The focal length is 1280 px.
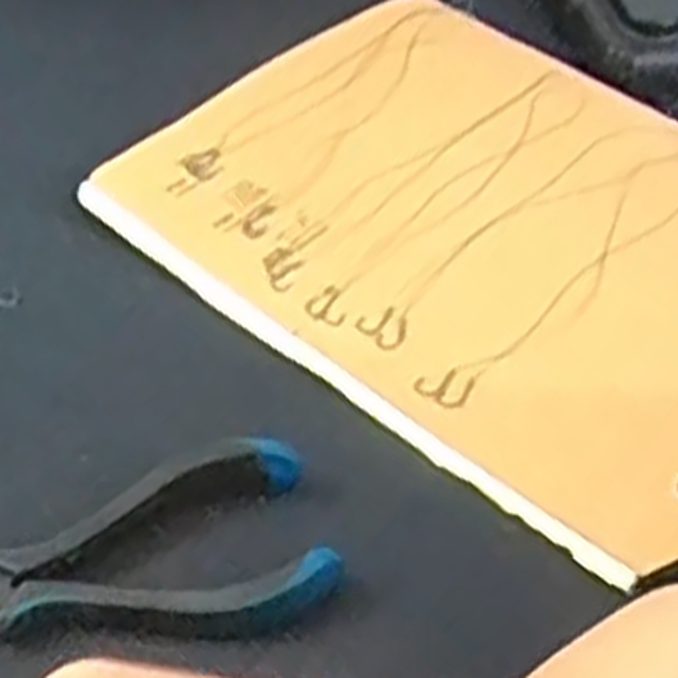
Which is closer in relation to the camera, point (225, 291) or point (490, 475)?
point (490, 475)

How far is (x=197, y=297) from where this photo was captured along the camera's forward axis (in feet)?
1.396

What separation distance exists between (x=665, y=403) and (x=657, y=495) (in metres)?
0.035

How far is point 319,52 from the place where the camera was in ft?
1.638

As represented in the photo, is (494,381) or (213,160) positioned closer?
(494,381)

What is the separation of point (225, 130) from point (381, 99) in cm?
5.8

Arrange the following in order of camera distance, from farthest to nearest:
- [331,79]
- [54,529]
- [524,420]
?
[331,79] > [524,420] > [54,529]

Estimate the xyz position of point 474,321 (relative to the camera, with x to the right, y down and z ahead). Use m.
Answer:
(0.043, -0.006, 0.407)

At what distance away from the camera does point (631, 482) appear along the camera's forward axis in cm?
36.8

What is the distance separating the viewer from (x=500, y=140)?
470mm

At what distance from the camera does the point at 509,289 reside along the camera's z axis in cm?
41.4

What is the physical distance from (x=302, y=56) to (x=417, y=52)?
0.044 m

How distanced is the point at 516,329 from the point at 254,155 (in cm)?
12.0

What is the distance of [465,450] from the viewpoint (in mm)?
377

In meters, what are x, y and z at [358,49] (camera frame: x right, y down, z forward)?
(0.008, -0.111, 0.500)

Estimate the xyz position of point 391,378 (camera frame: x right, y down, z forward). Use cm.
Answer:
(1.6, 1.2, 39.7)

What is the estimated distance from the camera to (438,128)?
47.6cm

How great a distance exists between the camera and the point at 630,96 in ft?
1.646

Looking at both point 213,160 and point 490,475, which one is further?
point 213,160

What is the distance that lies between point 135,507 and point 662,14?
0.315m

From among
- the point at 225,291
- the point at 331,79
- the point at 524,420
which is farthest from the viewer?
the point at 331,79

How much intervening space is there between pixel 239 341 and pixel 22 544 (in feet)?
0.332

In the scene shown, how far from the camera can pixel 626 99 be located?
0.496m
